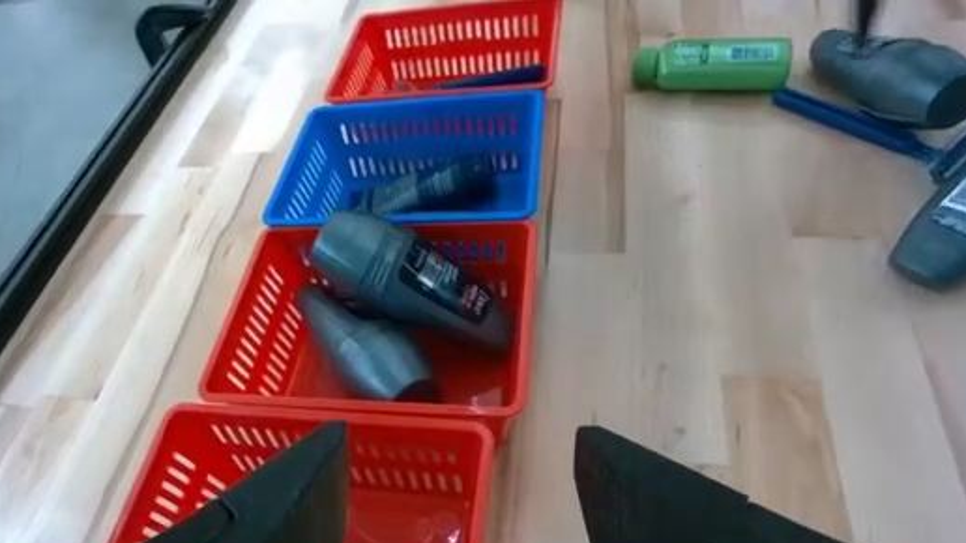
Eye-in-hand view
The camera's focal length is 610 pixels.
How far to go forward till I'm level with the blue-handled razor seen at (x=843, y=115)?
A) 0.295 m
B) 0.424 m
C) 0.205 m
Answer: A
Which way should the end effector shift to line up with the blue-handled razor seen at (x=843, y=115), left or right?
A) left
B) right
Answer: B
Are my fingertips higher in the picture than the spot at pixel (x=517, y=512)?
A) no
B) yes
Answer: B
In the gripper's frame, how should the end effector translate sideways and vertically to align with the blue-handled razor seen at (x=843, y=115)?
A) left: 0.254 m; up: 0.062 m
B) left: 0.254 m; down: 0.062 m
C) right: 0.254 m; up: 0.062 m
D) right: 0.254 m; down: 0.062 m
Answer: C
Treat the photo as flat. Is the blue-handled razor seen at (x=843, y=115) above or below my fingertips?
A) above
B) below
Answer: A
